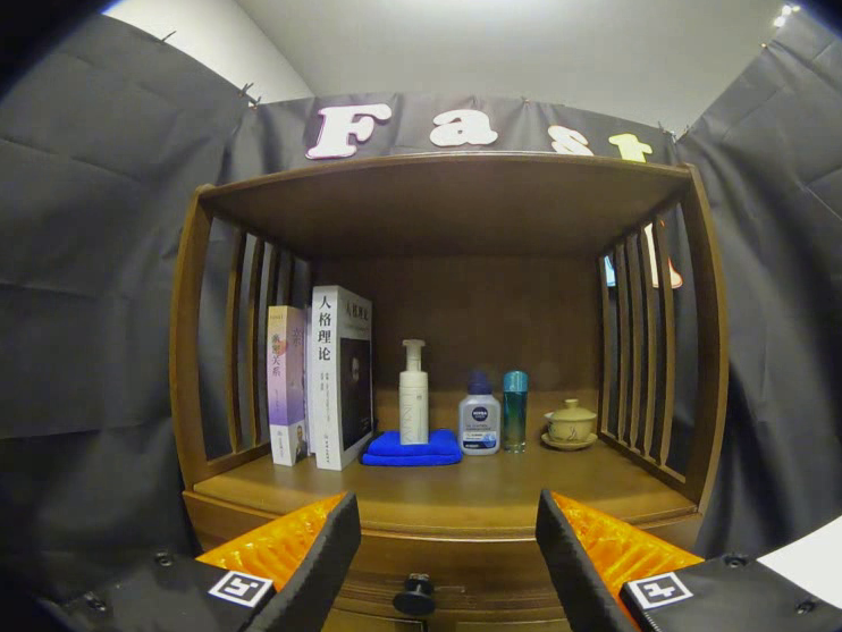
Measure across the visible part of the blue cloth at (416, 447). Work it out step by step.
Real size ≈ 12.7 cm
Edges: (364, 450), (458, 446)
Size in the image = sqrt((458 - 364)^2 + (450 - 446)^2) = 94 px
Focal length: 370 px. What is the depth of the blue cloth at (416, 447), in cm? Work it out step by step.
Distance = focal length * real size / size in the image = 370 * 12.7 / 94 = 50.0 cm
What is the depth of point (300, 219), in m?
0.441
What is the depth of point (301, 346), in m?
0.474
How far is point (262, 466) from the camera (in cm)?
41.6
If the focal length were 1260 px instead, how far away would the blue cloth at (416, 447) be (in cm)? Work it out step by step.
Distance = focal length * real size / size in the image = 1260 * 12.7 / 94 = 170.2 cm
